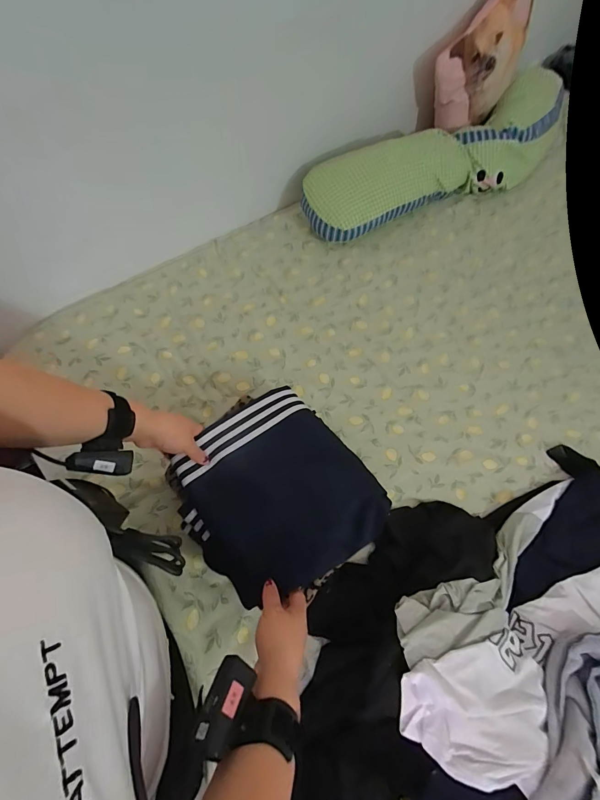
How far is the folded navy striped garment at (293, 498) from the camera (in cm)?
54.0
